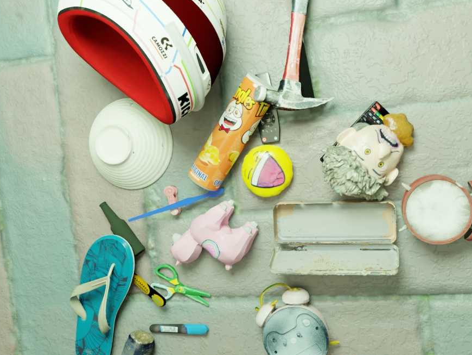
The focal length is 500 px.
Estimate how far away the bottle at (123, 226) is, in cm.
97.0
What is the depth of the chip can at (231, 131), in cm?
88.3
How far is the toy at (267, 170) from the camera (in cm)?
89.3
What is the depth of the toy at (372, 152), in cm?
82.4
